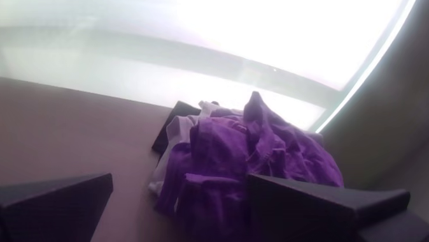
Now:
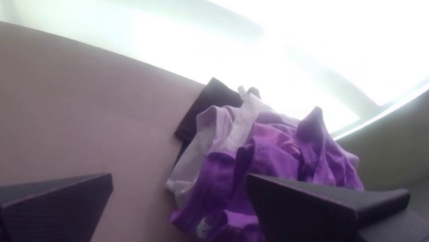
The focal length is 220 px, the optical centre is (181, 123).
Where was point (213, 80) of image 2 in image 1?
[179, 102]
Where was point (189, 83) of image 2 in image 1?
[160, 108]
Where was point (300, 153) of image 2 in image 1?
[247, 128]
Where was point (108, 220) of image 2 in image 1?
[103, 224]
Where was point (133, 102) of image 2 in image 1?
[115, 128]
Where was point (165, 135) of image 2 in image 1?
[144, 150]
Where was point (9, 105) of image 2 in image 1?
[12, 141]
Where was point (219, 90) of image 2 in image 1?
[184, 109]
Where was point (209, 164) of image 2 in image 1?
[174, 153]
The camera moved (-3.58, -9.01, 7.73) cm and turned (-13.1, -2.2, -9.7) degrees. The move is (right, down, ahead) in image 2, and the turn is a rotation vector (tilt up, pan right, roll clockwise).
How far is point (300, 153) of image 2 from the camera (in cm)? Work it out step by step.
Same point in image 1: (247, 128)
Lens distortion: too large to triangulate
Depth ≈ 26.2 cm
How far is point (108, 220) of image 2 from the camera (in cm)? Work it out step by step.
Same point in image 1: (103, 224)
Lens distortion: too large to triangulate
Depth ≈ 34.5 cm
